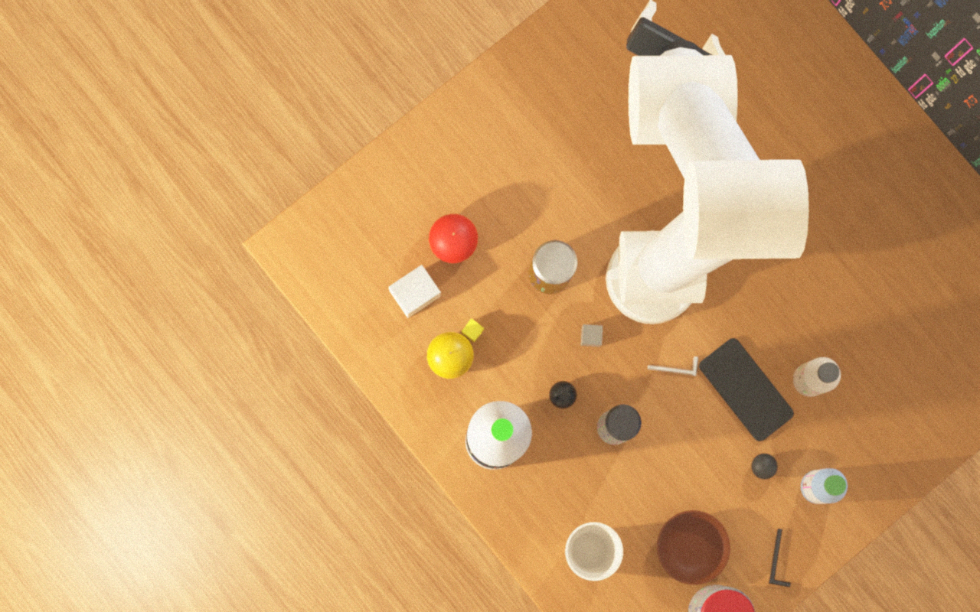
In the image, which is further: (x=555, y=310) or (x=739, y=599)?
(x=555, y=310)

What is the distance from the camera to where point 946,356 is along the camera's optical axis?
2623mm

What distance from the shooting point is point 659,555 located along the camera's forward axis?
2541 millimetres

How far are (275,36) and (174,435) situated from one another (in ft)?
2.79

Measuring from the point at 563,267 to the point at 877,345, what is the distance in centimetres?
52.1

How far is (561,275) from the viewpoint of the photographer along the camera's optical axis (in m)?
2.50

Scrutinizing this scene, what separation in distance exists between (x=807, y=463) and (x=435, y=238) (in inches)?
26.18

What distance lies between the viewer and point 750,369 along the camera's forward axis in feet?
8.54

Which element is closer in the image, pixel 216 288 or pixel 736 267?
pixel 736 267

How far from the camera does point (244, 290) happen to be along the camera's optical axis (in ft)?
11.34

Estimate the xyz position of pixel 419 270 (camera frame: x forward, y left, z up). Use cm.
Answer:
(256.3, 10.7, 5.4)

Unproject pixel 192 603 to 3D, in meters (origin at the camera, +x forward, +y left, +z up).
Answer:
(3.373, 0.592, -0.593)

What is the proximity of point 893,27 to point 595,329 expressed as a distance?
63.9cm

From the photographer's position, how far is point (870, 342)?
8.603ft

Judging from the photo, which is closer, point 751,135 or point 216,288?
point 751,135

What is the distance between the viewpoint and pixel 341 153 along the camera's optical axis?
11.478 ft

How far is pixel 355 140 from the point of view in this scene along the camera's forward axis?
3.50 metres

